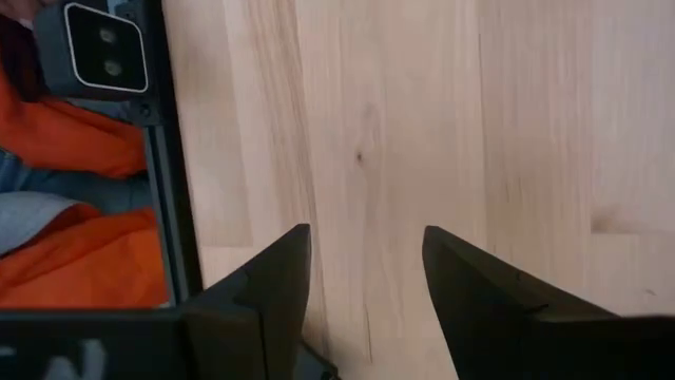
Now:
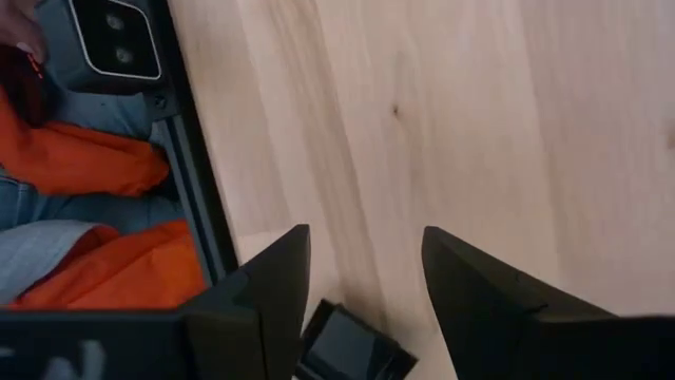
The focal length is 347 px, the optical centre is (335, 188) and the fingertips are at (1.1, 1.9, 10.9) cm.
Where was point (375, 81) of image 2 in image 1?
[345, 129]
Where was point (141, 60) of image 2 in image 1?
[130, 73]
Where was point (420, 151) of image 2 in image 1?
[376, 191]
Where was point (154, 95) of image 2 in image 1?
[140, 103]
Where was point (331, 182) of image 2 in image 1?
[293, 209]
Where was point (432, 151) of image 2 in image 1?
[387, 190]
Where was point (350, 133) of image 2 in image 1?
[315, 170]
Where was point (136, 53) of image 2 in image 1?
[125, 66]
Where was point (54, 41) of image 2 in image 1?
[45, 45]
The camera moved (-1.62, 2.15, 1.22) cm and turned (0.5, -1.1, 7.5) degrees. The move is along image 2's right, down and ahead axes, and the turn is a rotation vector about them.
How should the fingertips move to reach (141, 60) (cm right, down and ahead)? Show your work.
Same point in image 1: (130, 73)
Lens distortion: small
Corrected for the turn = (130, 73) rotated by (-0.5, 1.1, -7.5) degrees = (127, 105)
Parallax in y = 105 − 60 = 45 px
Pixels from centre = 105 − 188 = -83 px
Depth = (focal length × move down − pixels from centre × move ahead) ÷ parallax = (347 × 2.15 − (-83) × 1.22) ÷ 45 = (746.05 − (-101.26)) ÷ 45 = 847.31 ÷ 45 = 18.8 cm
Right of the camera = (x − centre x) × depth ÷ focal length = (141 − 335) × 18.8 ÷ 347 = -10.5 cm
Down from the camera = (y − centre y) × depth ÷ focal length = (60 − 188) × 18.8 ÷ 347 = -6.9 cm
Offset = (right, down, depth) − fingertips = (-10.5, -6.9, 18.8) − (1.1, 1.9, 10.9) = (-11.6, -8.8, 7.9) cm
Is that point where the fingertips would close? no
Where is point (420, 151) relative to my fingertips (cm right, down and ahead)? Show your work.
Same point in image 1: (376, 191)
Lens distortion: small
Corrected for the turn = (376, 191) rotated by (-0.5, 1.1, -7.5) degrees = (383, 188)
Parallax in x = 383 − 420 = -37 px
Pixels from centre = 383 − 335 = 48 px
Depth = (focal length × move right − pixels from centre × move ahead) ÷ parallax = (347 × (-1.62) − 48 × 1.22) ÷ (-37) = (-562.14 − 58.56) ÷ (-37) = -620.7 ÷ (-37) = 16.8 cm
Right of the camera = (x − centre x) × depth ÷ focal length = (420 − 335) × 16.8 ÷ 347 = 4.1 cm
Down from the camera = (y − centre y) × depth ÷ focal length = (151 − 188) × 16.8 ÷ 347 = -1.8 cm
Offset = (right, down, depth) − fingertips = (4.1, -1.8, 16.8) − (1.1, 1.9, 10.9) = (3.0, -3.7, 5.9) cm
Is that point where the fingertips would close? no
